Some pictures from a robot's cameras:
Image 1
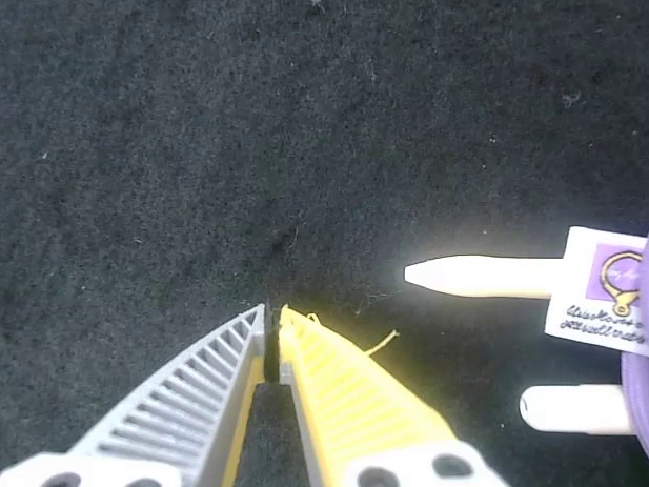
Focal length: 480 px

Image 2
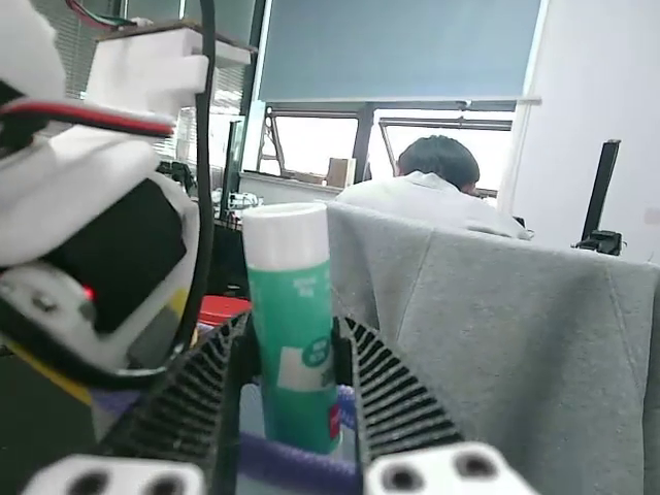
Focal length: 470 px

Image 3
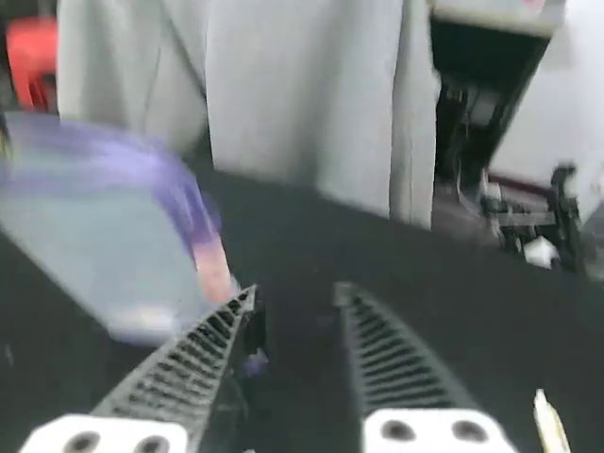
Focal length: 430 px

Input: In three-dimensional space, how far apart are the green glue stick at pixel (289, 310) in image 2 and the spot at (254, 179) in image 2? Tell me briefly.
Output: Best guess: 260.7 cm.
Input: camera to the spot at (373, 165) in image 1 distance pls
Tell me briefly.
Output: Approximately 15.2 cm.
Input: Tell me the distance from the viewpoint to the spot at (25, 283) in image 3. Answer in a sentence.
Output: That's 39.9 cm.
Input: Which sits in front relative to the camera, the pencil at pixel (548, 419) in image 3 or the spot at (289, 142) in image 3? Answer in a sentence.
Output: The pencil at pixel (548, 419) in image 3 is the nearer one.
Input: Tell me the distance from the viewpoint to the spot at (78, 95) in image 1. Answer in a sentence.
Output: It's about 16.1 cm away.
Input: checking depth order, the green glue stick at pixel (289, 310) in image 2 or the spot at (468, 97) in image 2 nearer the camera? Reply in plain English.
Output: Should be the green glue stick at pixel (289, 310) in image 2.
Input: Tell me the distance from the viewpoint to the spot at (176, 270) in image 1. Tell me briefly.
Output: Maybe 15.5 cm.
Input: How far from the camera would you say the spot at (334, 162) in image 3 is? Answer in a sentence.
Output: It's about 67.5 cm away.
